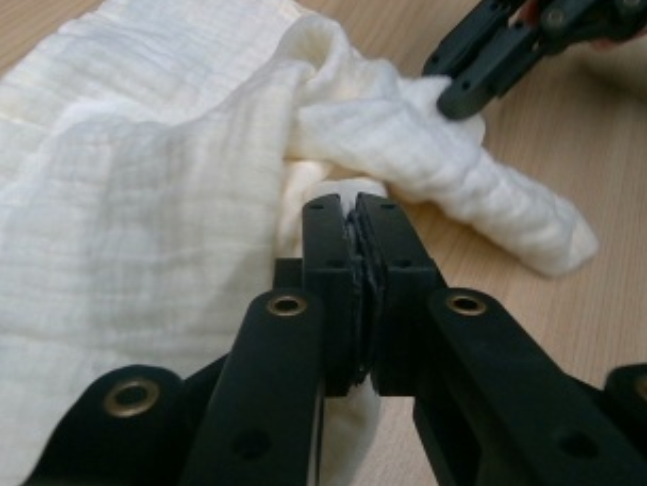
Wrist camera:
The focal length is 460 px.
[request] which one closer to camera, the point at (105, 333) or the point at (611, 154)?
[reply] The point at (105, 333).
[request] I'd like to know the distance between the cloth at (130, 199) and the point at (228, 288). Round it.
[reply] 6 cm.
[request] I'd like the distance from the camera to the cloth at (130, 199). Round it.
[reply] 16 cm.
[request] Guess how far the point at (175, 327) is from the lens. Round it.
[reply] 13 cm.
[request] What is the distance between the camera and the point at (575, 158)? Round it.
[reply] 24 cm.
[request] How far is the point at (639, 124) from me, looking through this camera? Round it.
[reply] 27 cm.
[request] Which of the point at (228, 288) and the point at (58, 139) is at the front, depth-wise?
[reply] The point at (228, 288).
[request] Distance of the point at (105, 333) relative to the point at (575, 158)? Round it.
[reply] 23 cm.
